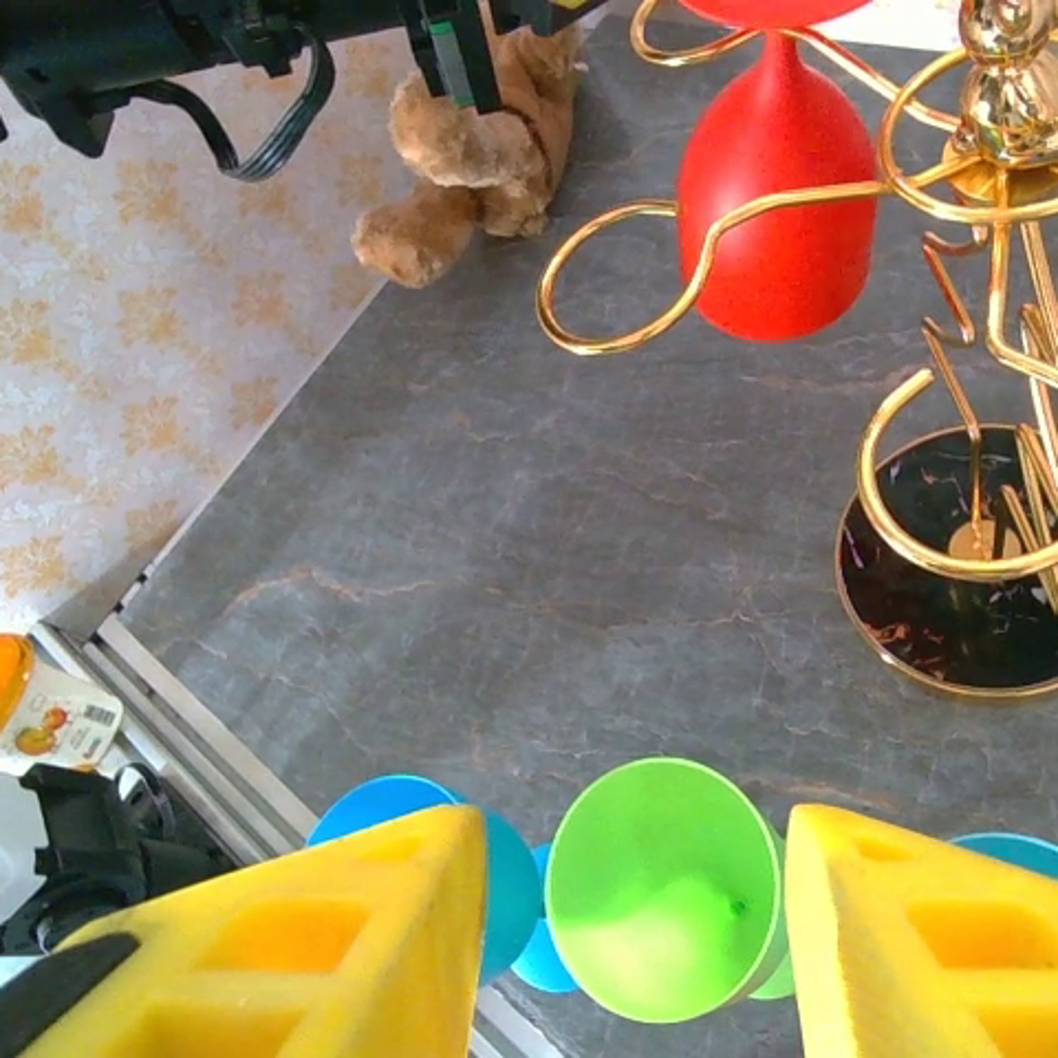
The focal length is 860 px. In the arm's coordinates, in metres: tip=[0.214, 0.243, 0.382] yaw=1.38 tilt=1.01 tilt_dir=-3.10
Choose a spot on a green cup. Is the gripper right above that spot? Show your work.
Green cup: at (657, 882)
Spot straight below the gripper: (914, 968)
Offset right in the image ≈ -0.091 m
Offset up in the image ≈ 0.030 m
Image right, in the arm's axes = (cos(yaw), sin(yaw)) = (cos(1.38), sin(1.38)) = (0.190, 0.982)
Image up, in the arm's axes = (-sin(yaw), cos(yaw)) = (-0.982, 0.190)
Move = offset right · image right + offset up · image up = -0.091 · (0.190, 0.982) + 0.030 · (-0.982, 0.190) = (-0.047, -0.084) m
Target = tip + move = (0.214, 0.243) + (-0.047, -0.084) = (0.167, 0.159) m
Distance to move = √((-0.047)² + (-0.084)²) = 0.096 m
Lined up (within 0.02 m)? 0.096 ≥ 0.02, so no
